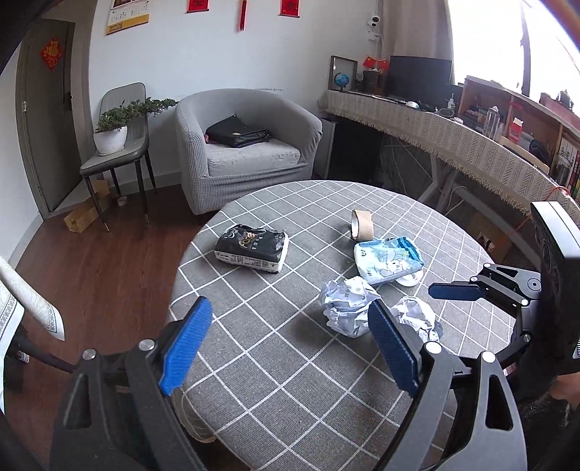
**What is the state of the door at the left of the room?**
Shut

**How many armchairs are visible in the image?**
There is one armchair.

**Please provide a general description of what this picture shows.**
The picture shows a gripper above a round table with a grid-patterned cover and several small objects on it, in a room with a grey armchair and a long cloth-covered desk.

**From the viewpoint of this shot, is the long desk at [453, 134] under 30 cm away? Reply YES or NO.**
NO.

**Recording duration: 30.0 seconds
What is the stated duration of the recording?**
The stated duration of the recording is 30.0 seconds.

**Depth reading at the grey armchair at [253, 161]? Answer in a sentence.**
It's about 98.2 cm away.

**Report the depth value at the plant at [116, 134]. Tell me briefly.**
Somewhere near 84.0 cm.

